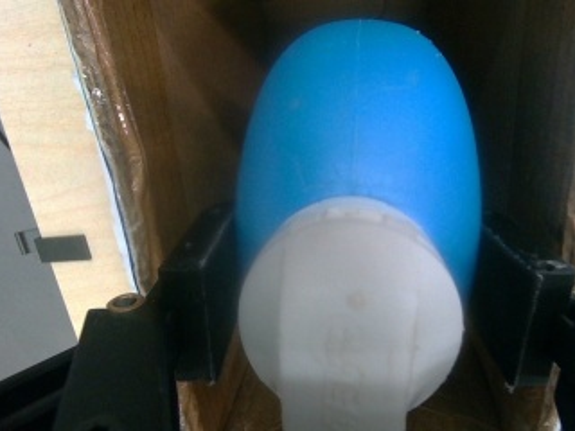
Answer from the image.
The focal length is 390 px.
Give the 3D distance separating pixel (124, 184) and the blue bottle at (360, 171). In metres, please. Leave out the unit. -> 0.053
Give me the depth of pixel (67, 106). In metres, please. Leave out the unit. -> 0.279
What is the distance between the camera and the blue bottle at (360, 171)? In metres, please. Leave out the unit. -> 0.072
